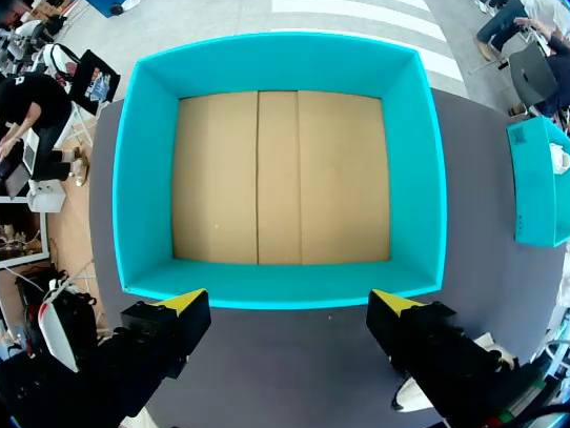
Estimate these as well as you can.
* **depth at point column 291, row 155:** 33.0 centimeters.
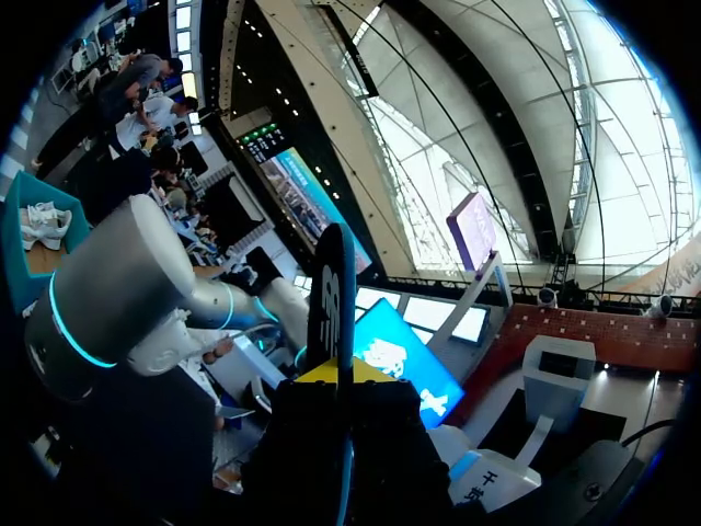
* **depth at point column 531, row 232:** 317.7 centimeters.
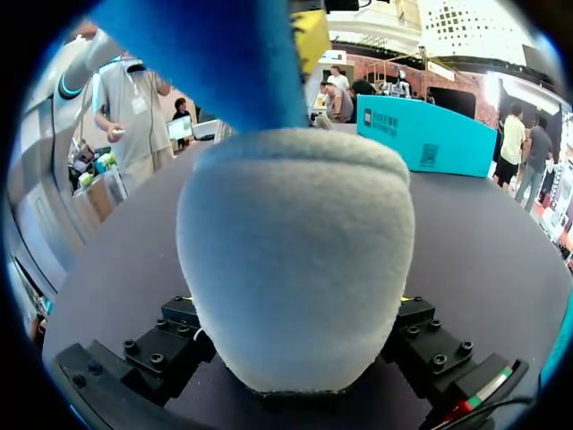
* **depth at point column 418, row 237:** 17.4 centimeters.
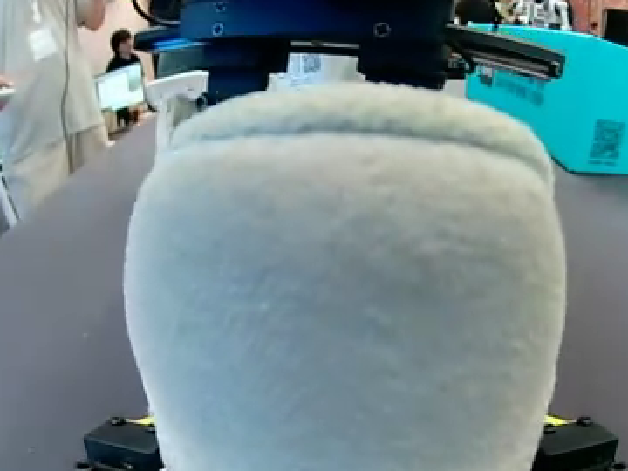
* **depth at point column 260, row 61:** 10.9 centimeters.
